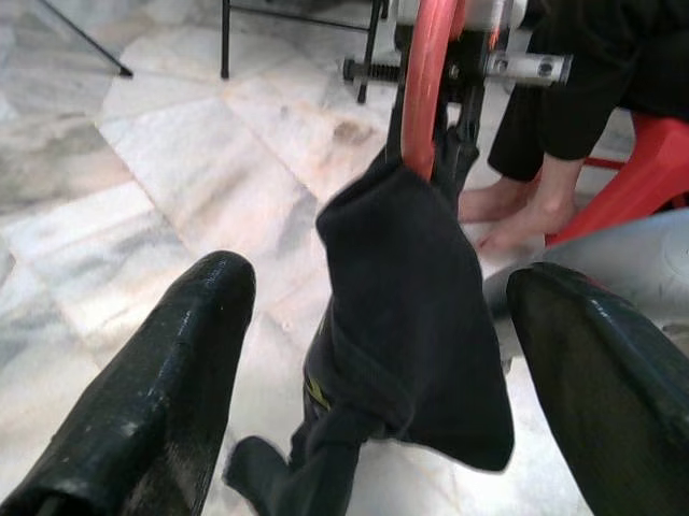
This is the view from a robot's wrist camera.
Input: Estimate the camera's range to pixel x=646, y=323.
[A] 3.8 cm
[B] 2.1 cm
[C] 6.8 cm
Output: C
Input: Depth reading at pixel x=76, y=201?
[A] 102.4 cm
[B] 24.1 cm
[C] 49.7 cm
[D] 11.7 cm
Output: A
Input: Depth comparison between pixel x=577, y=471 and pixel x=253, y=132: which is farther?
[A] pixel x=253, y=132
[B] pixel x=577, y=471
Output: A
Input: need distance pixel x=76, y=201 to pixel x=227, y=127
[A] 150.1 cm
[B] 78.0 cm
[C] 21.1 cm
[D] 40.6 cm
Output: D
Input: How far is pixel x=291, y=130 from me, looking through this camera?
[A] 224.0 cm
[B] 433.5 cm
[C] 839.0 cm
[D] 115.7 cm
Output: D
